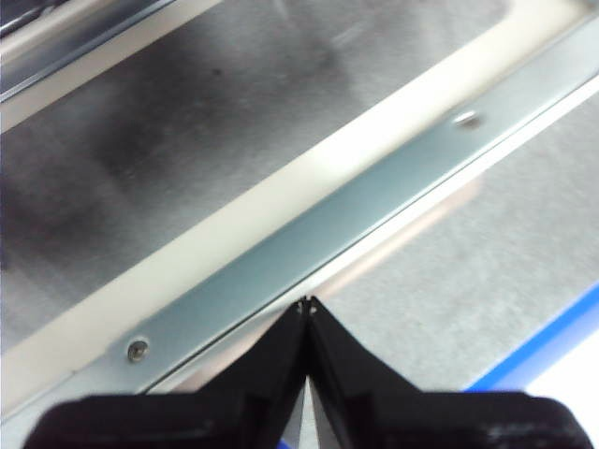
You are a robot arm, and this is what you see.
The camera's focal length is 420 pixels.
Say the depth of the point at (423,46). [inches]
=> 10 in
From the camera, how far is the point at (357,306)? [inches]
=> 11 in
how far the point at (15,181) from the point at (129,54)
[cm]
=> 9 cm
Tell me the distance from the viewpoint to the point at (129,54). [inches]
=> 9 in
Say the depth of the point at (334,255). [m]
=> 0.20 m
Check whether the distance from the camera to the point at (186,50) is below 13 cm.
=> No
